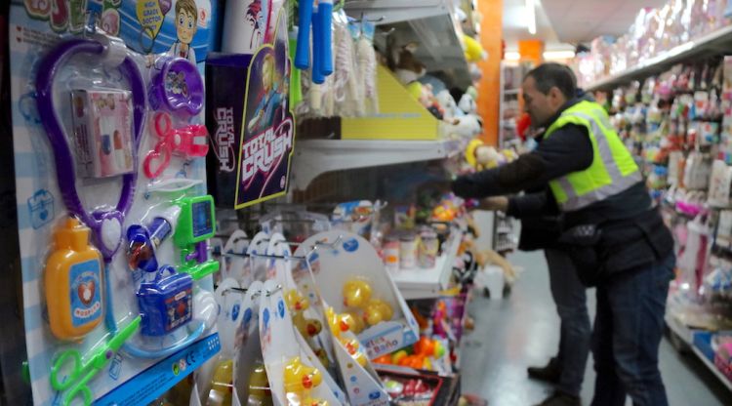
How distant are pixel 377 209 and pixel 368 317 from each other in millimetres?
397

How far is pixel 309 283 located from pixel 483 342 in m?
2.78

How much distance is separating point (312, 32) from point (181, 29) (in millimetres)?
461

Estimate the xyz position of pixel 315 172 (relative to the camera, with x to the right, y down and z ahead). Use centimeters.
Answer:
(-15, -9, 171)

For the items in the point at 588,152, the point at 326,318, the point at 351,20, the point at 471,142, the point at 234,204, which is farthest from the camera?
the point at 471,142

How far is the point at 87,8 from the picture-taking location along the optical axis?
0.52 meters

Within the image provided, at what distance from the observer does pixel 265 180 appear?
2.91ft

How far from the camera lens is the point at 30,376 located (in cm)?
47

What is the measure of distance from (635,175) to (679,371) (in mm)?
1667

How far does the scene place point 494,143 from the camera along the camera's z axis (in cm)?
682

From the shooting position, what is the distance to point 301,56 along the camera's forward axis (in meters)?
1.02

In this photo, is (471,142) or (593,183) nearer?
(593,183)

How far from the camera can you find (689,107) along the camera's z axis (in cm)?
377

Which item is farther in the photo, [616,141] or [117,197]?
[616,141]

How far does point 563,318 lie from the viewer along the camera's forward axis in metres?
3.06

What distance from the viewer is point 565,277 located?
118 inches

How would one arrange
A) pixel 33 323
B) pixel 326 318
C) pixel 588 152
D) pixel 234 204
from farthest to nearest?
pixel 588 152, pixel 326 318, pixel 234 204, pixel 33 323

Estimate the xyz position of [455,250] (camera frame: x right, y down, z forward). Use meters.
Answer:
(0.40, 0.21, 2.53)

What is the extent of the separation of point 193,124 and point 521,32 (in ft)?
43.2

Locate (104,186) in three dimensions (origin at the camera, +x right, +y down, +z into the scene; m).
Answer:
(-0.25, -0.02, 0.54)

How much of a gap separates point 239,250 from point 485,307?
3.74 metres

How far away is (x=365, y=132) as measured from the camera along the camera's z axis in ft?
5.98

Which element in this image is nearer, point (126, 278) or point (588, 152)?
point (126, 278)
